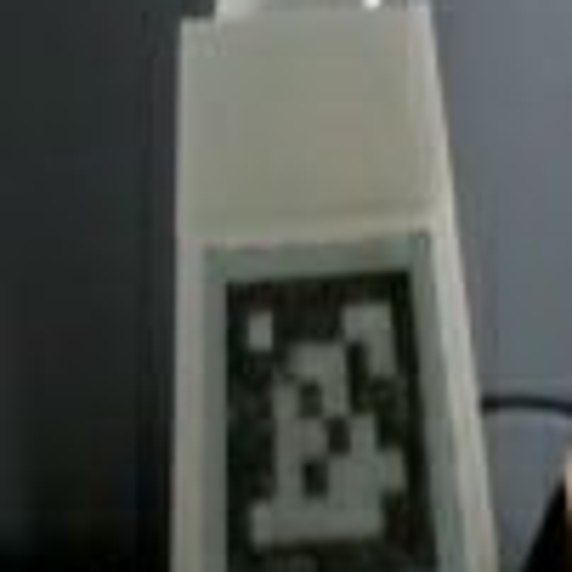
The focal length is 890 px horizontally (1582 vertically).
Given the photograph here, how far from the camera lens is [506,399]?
407mm

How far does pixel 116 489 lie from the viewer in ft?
1.42

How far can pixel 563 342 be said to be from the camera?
39.7 cm

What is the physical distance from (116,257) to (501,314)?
0.17 meters

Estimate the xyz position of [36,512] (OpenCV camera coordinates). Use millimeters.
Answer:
(-122, 62, 439)

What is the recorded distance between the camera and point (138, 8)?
319mm

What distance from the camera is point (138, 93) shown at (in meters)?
0.34

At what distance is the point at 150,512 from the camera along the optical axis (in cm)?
44.4

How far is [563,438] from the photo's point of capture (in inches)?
16.63

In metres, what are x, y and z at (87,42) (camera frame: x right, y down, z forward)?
(-0.072, -0.050, 0.325)

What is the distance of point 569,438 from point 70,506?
0.784 ft

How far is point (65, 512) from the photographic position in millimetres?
440

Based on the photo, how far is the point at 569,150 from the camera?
352 millimetres

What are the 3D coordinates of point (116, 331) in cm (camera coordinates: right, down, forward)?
(-7.4, 1.1, 38.8)

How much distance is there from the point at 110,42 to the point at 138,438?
0.13 metres

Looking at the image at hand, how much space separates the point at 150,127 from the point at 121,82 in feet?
0.05
